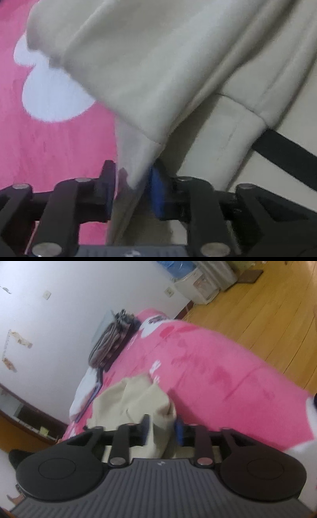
### If I'm looking through this camera, how far away is pixel (272, 121)? No need to be exact.
0.14 meters

### If I'm looking through this camera, how far away is pixel (162, 2)? No need to be exact.
0.18 meters

### If I'm looking through this camera, how far away is pixel (57, 144)? No need to be exact.
0.23 meters

### If I'm looking through this camera, how far away is pixel (203, 111)? No need to be exact.
0.16 meters

